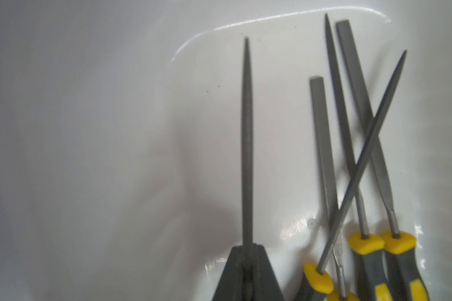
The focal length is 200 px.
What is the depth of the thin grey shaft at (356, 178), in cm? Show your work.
Physical size ≈ 13.2 cm
Opposite edges: (319, 273), (406, 51)
Apparent size = sqrt((406 - 319)^2 + (273 - 51)^2) = 238 px
Depth = focal length * physical size / apparent size = 200 * 13.2 / 238 = 11.1 cm
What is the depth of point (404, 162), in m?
0.118
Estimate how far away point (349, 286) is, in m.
0.122
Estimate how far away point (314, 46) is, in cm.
10.6
